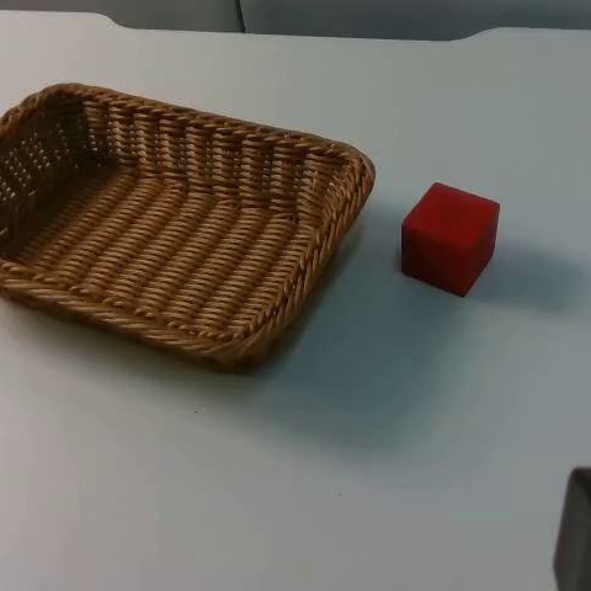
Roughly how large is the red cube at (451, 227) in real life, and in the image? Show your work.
Real size ≈ 6.6 cm
Opposite edges: (432, 285), (463, 191)
Size in the image = √((463 - 432)² + (285 - 191)²) = 99 px
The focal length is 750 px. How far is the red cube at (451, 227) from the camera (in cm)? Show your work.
Distance = focal length · real size / size in the image = 750 · 6.6 / 99 = 50.0 cm
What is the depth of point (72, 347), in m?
0.508
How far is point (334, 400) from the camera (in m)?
0.464
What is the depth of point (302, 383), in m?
0.475
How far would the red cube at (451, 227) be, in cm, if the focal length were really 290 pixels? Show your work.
Distance = focal length · real size / size in the image = 290 · 6.6 / 99 = 19.3 cm
